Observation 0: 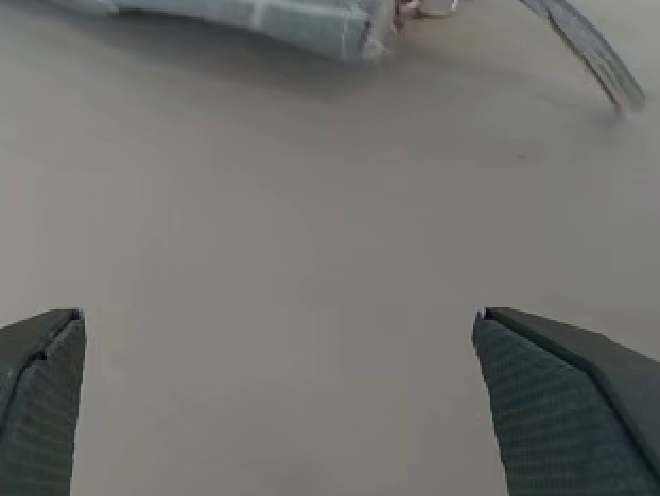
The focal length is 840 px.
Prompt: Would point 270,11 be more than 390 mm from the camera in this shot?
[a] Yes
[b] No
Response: [b]

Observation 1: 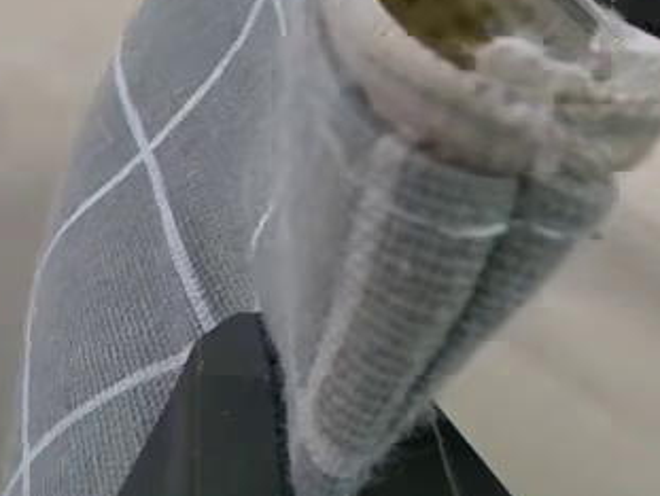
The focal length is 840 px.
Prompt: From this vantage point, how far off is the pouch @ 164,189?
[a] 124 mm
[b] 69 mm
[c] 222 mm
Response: [a]

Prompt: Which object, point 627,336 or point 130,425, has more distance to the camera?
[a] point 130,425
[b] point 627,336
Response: [b]

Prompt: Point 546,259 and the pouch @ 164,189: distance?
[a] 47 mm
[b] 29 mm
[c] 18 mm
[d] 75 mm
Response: [d]

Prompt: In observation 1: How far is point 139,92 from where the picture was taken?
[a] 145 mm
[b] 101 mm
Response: [a]

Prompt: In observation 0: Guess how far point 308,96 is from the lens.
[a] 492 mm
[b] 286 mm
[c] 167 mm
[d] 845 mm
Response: [c]

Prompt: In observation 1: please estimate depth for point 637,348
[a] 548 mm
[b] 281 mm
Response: [b]

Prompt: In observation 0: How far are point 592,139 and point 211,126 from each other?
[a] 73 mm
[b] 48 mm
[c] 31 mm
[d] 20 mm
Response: [a]

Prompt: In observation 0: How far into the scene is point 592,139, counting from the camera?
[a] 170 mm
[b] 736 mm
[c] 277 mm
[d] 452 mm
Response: [a]

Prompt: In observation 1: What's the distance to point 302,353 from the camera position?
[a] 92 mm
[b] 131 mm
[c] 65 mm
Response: [c]

